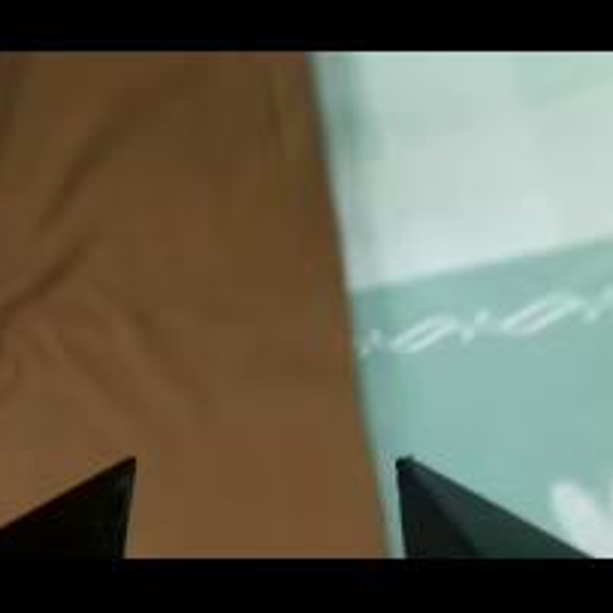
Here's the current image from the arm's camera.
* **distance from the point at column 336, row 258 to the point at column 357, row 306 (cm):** 1.9
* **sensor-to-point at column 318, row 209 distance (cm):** 24.9
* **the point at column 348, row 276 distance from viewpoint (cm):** 25.0
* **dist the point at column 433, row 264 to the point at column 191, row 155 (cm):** 10.0
